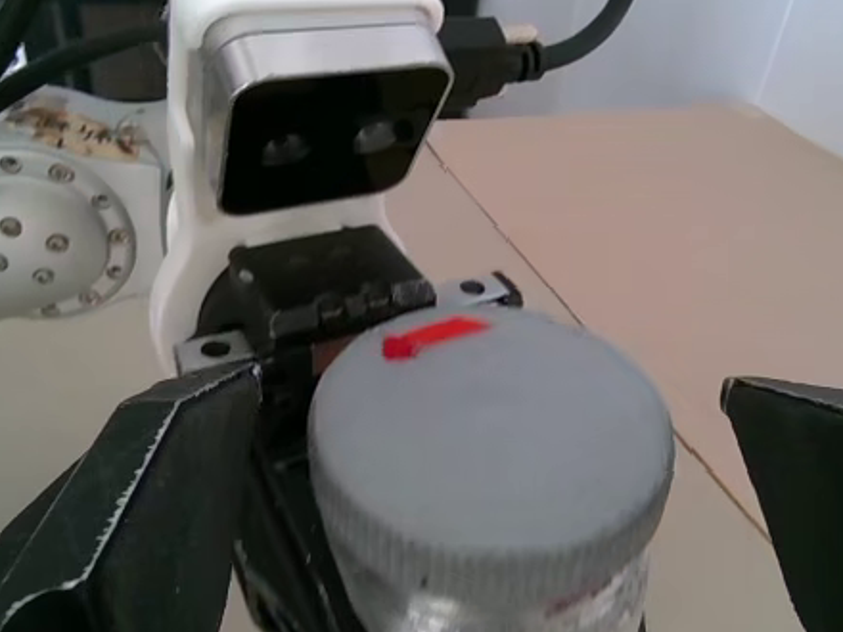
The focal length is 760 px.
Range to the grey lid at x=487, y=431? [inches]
I'd say 3.8 in.

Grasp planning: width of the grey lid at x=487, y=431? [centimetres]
I'd say 4.7 cm.

